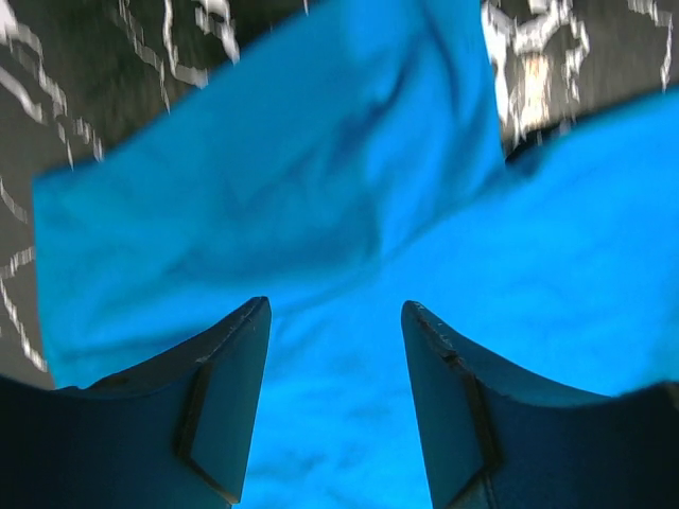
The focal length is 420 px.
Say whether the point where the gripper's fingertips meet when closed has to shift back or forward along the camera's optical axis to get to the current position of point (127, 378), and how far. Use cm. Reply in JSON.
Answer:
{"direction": "back", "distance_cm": 7.4}

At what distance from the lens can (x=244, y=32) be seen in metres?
0.139

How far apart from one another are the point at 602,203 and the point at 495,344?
85 millimetres

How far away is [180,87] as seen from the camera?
144 millimetres

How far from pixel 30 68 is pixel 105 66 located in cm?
2.4

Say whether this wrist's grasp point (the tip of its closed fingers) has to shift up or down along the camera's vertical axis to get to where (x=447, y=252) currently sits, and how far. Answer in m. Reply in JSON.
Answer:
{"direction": "up", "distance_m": 0.022}

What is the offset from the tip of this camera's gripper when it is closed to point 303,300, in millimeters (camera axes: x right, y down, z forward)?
(-15, 0, 40)

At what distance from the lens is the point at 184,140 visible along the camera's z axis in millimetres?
151

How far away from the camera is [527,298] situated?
0.205m

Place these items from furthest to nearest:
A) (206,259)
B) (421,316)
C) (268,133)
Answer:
(206,259), (268,133), (421,316)

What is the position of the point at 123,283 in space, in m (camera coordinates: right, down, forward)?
(-0.091, 0.011, 0.172)

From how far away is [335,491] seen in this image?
0.259m

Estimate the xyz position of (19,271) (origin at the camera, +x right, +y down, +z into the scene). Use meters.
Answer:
(-0.133, 0.006, 0.169)

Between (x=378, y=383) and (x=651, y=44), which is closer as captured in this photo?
(x=651, y=44)

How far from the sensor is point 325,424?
230 millimetres

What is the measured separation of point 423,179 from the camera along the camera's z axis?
6.64 inches

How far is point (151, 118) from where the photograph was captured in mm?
148

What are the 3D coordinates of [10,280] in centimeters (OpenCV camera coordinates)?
(-13.8, 0.9, 17.0)

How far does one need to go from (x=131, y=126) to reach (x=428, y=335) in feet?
0.413

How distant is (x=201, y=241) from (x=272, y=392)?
0.299 ft

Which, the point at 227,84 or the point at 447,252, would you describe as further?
the point at 447,252

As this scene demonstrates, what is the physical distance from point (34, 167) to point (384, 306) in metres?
0.152

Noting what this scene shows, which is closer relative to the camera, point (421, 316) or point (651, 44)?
point (421, 316)

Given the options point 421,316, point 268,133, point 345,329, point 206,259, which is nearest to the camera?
point 421,316

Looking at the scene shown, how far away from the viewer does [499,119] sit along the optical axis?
163 mm

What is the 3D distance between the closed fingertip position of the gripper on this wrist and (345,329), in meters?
0.053

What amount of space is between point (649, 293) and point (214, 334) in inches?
8.73
